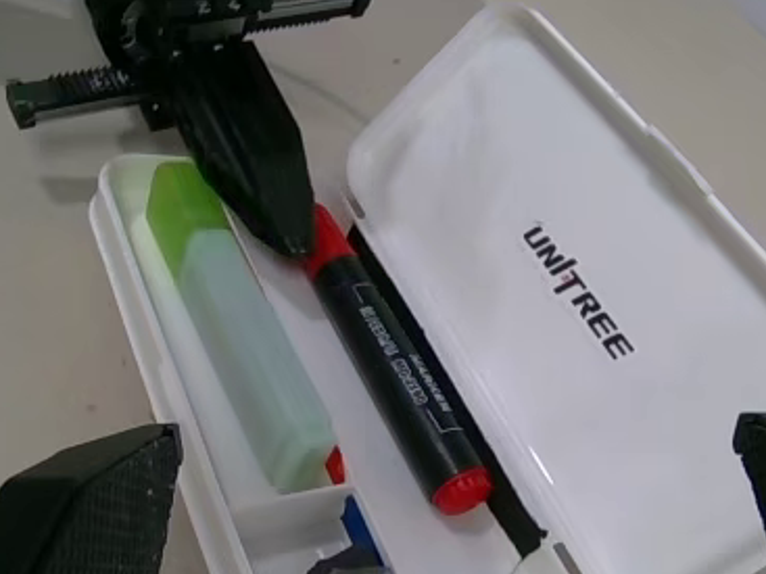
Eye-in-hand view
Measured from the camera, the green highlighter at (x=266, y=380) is 22 cm away.
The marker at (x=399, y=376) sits 24 cm from the camera.
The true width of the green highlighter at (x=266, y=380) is 2 cm.
